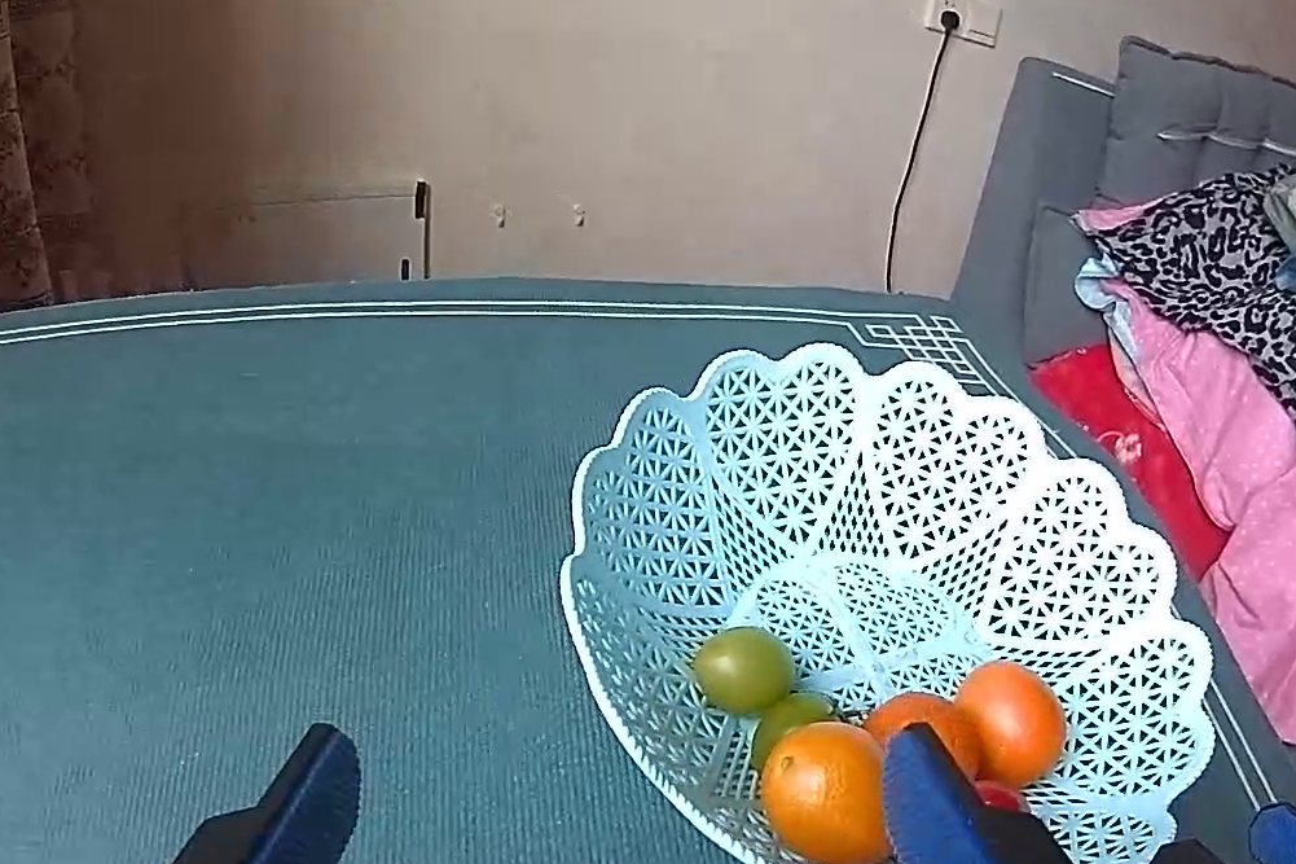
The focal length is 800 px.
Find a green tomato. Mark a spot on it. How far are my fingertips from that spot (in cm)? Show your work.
Where the fingertips would meet: pixel (611, 736), depth ≈ 13.1 cm
Green tomato: pixel (741, 669), depth ≈ 23.1 cm
Forward = object depth - fingertip depth = 23.1 - 13.1 = 10.0 cm
Right of the fingertips ≈ 3.8 cm
Down from the fingertips ≈ 0.7 cm
Total distance = sqrt(forward^2 + right^2 + down^2) = sqrt(10.0^2 + 3.8^2 + 0.7^2) = 10.7 cm
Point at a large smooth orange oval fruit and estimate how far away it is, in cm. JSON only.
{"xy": [1014, 715], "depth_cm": 21.7}
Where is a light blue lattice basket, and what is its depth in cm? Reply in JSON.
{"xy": [899, 522], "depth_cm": 30.6}
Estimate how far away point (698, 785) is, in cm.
19.0
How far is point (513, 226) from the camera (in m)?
1.346
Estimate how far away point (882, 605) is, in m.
0.283
